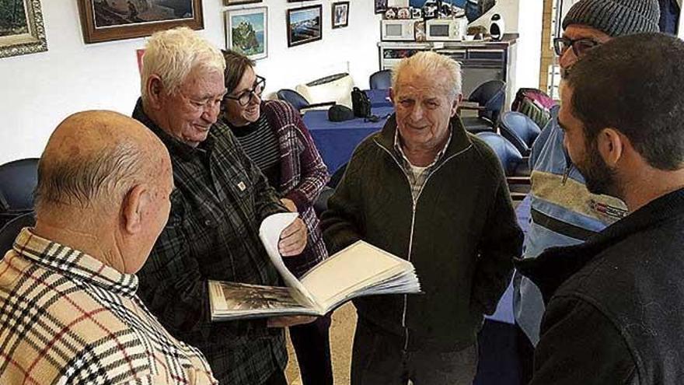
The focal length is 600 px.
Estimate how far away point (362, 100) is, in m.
4.711
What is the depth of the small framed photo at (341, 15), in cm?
632.8
